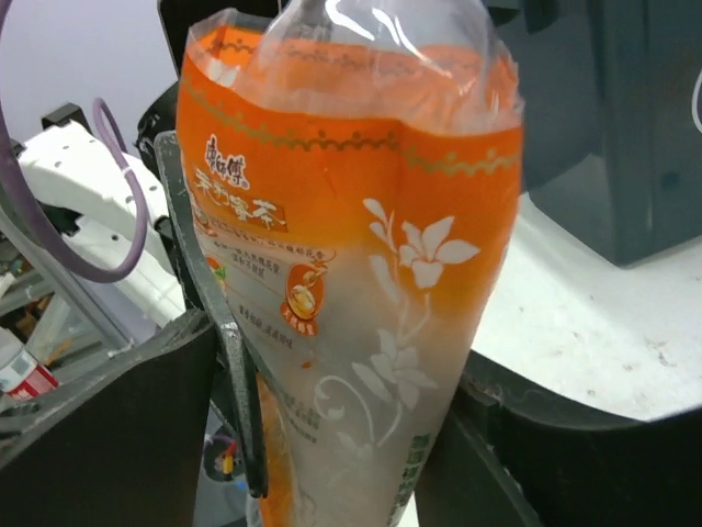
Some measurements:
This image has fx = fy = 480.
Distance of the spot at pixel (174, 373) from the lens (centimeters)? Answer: 8.9
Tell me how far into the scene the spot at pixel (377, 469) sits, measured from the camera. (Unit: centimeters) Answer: 9.4
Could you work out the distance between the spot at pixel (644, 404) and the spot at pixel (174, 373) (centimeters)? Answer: 48.7
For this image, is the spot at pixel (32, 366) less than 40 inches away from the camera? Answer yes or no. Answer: yes
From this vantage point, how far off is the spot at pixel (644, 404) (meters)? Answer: 0.454
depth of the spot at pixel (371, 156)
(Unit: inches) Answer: 2.7
